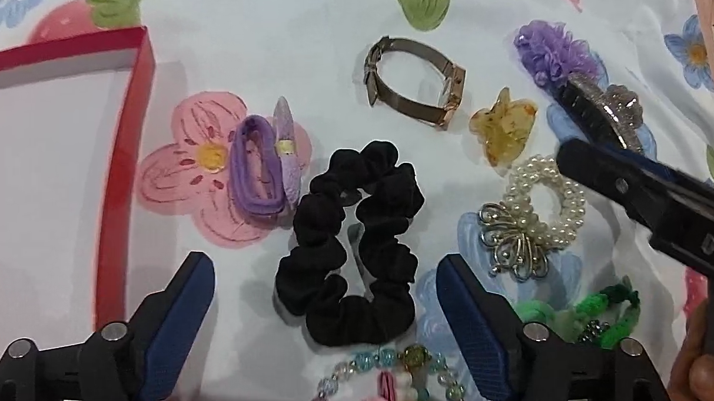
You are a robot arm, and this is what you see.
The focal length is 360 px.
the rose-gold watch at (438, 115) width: 2.3 inches.
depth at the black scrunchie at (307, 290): 5.0 inches.
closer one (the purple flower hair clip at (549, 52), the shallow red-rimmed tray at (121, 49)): The shallow red-rimmed tray.
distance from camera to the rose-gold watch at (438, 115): 7.6 inches.
